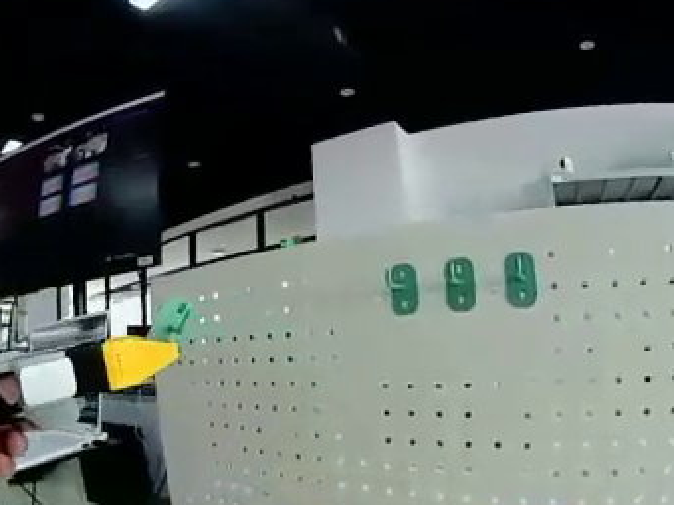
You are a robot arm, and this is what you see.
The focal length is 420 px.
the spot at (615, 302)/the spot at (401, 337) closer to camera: the spot at (615, 302)
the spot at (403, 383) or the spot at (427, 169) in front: the spot at (403, 383)
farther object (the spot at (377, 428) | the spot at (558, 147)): the spot at (558, 147)
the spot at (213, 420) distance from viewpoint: 46.3 centimetres
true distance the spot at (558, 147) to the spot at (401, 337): 280.2 centimetres
